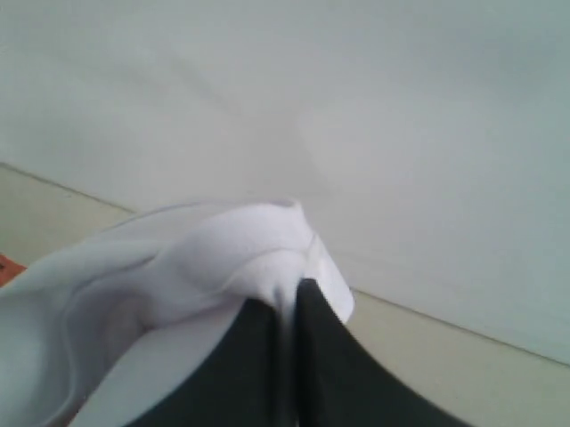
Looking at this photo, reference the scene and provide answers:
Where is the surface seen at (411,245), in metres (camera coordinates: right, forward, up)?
(0.083, 0.288, -0.033)

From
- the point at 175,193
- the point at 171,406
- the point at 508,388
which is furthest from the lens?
the point at 175,193

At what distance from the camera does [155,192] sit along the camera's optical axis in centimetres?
34.4

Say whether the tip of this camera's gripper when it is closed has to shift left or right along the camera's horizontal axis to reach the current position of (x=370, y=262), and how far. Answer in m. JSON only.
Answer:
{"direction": "right", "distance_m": 0.057}

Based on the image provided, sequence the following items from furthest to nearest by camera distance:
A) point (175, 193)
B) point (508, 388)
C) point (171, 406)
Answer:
point (175, 193) > point (508, 388) > point (171, 406)

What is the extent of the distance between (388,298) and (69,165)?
27.5 cm

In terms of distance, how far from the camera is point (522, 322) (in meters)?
0.267

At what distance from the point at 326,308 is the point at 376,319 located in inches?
8.04

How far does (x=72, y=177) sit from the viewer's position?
1.199 ft

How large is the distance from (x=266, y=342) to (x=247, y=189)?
0.241 m

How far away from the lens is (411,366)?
0.271 meters

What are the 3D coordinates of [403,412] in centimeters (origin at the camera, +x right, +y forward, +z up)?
(1.7, 6.2, -3.0)

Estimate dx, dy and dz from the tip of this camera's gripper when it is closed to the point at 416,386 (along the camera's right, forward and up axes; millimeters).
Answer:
(77, 144, -80)

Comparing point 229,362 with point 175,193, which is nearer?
point 229,362

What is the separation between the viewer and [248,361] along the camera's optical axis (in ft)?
0.255

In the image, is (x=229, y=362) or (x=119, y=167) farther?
(x=119, y=167)

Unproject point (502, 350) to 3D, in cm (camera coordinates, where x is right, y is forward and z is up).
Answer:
(13.5, 27.4, -9.6)

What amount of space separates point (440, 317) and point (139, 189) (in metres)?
0.239

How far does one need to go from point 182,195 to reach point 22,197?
0.138m

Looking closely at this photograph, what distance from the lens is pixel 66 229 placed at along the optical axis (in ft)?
1.123

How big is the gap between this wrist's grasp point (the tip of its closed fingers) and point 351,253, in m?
0.183

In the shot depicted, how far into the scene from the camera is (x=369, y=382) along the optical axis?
7.1 centimetres

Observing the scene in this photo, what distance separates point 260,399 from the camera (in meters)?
0.066

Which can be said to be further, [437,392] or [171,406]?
[437,392]

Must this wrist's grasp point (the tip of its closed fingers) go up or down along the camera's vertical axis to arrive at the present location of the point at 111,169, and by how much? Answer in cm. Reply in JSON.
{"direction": "up", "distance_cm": 5.5}

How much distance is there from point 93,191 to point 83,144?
0.043 meters

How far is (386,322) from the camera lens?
0.287m
